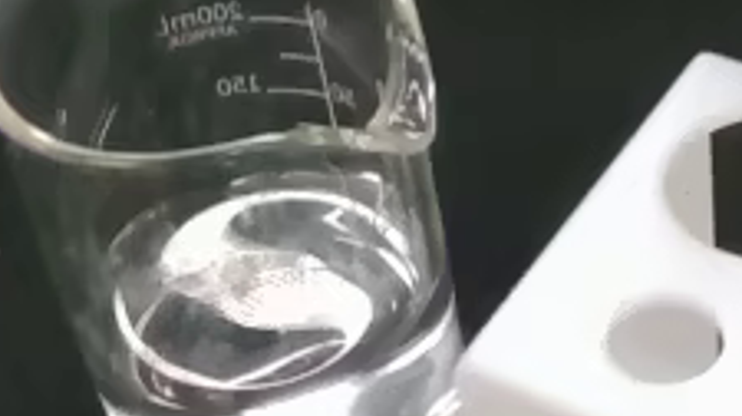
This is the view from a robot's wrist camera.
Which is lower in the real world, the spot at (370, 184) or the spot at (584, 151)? spot at (584, 151)
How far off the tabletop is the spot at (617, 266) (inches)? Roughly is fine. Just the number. 3
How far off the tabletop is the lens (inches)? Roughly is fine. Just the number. 12
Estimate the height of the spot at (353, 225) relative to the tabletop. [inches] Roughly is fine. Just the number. 3
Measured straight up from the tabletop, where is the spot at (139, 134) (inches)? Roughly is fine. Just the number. 2
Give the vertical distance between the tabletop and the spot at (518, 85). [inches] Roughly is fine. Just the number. 0
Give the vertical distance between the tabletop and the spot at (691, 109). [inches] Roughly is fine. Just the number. 3
